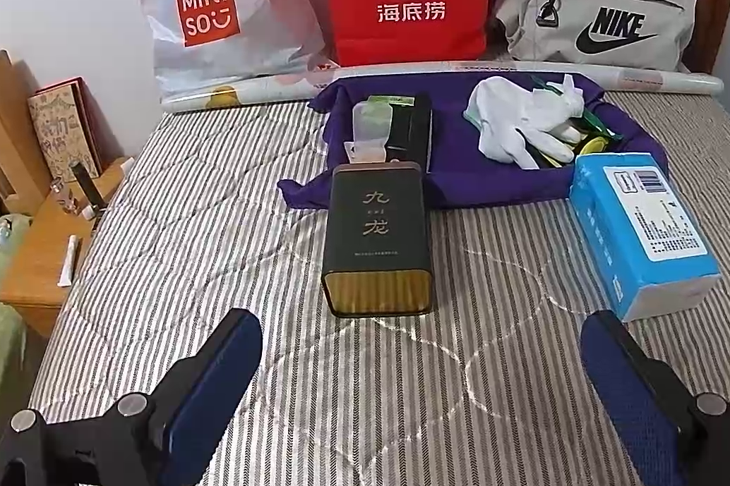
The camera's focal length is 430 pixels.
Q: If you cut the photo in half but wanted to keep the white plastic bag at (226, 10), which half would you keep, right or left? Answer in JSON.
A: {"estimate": "left"}
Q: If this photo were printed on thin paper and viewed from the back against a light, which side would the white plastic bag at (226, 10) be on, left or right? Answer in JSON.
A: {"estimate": "right"}
